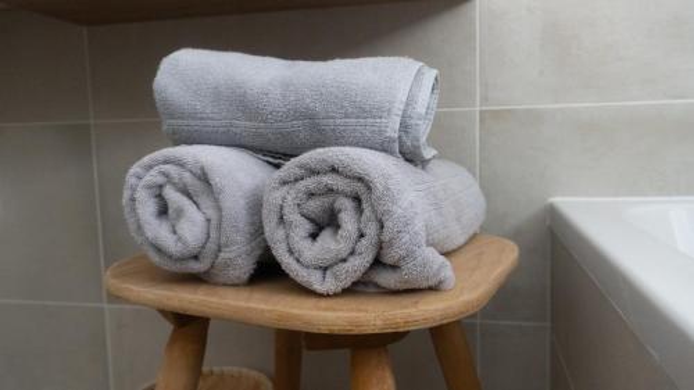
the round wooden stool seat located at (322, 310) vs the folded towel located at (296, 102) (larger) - the round wooden stool seat
